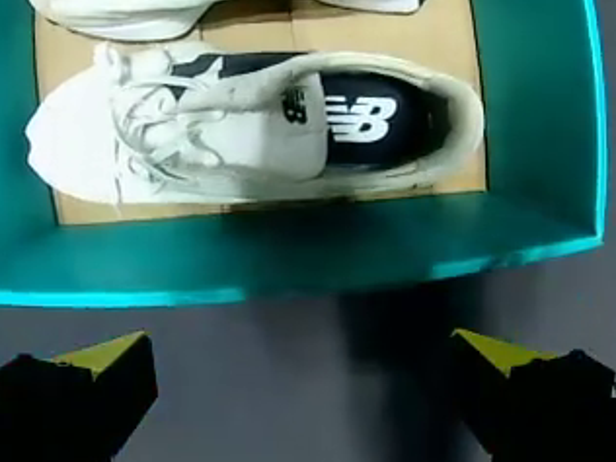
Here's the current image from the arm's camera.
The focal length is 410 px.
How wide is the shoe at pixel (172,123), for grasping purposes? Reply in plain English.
8.3 centimetres, roughly.

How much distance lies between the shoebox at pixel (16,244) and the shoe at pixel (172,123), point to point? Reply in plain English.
roughly 15.4 centimetres

